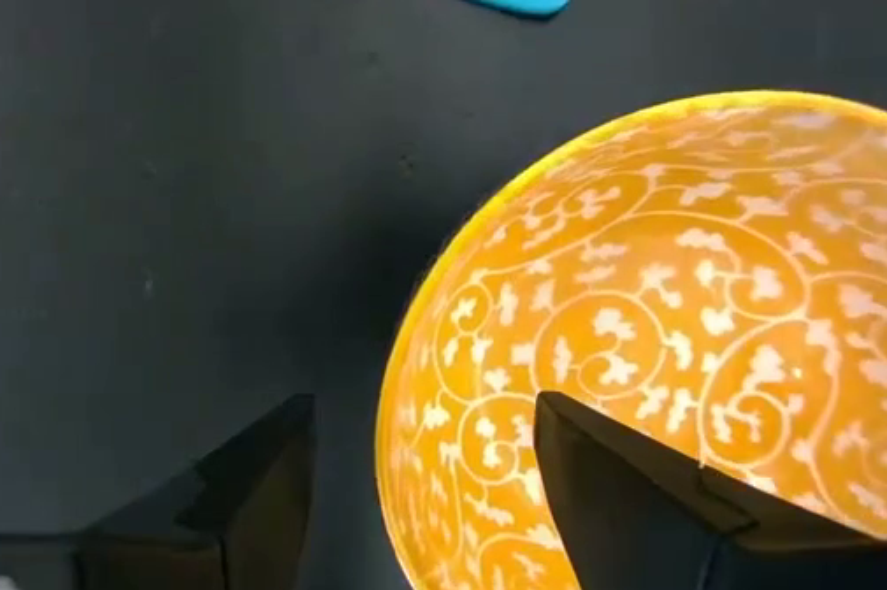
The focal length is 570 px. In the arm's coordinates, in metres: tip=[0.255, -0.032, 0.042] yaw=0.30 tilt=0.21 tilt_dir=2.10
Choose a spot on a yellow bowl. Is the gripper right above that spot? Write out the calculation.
Yellow bowl: at (677, 281)
Going straight down, the gripper lands at: (422, 400)
Gap right in the image ≈ 0.062 m
Gap up in the image ≈ 0.023 m
Image right, in the arm's axes = (cos(yaw), sin(yaw)) = (cos(0.30), sin(0.30)) = (0.955, 0.296)
Image up, in the arm's axes = (-sin(yaw), cos(yaw)) = (-0.296, 0.955)
Move = gap right * image right + gap up * image up = 0.062 * (0.955, 0.296) + 0.023 * (-0.296, 0.955) = (0.052, 0.040) m
Target = tip + move = (0.255, -0.032) + (0.052, 0.040) = (0.307, 0.008) m
Length of the move = sqrt(0.052^2 + 0.040^2) = 0.066 m
Lined up (within 0.02 m)? 0.066 >= 0.02, so no
